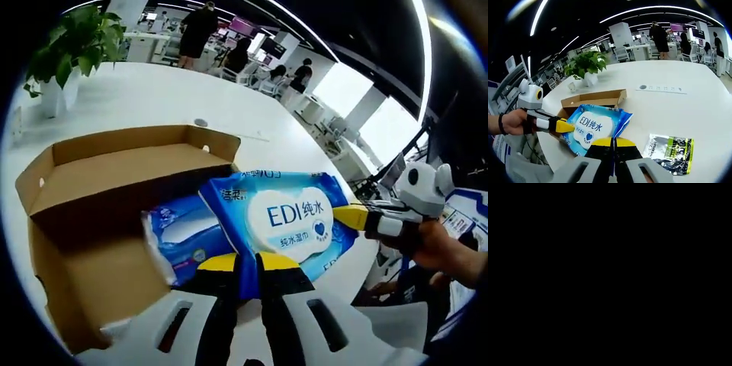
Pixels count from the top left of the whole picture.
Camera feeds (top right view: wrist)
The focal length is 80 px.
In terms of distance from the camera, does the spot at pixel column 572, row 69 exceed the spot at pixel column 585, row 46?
no
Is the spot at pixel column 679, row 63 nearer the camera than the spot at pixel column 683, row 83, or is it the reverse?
the spot at pixel column 683, row 83
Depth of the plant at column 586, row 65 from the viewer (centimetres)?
61.1cm
